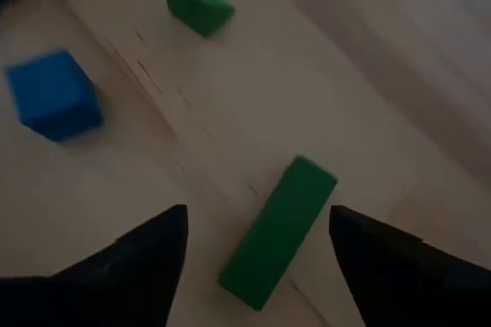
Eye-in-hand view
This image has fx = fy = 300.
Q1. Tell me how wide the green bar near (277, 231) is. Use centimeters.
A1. 2.4 centimeters.

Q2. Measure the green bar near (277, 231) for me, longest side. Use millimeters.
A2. 75 millimeters.

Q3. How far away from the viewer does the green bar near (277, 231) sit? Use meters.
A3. 0.144 meters.

